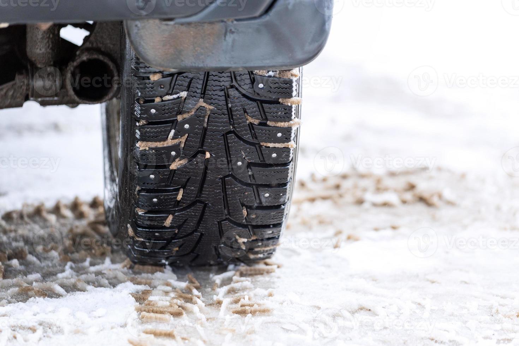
the exhaust pipe opening at pixel (92, 78)_width - 70 millimeters.
range to the exhaust pipe opening at pixel (92, 78) - 1045 millimeters.
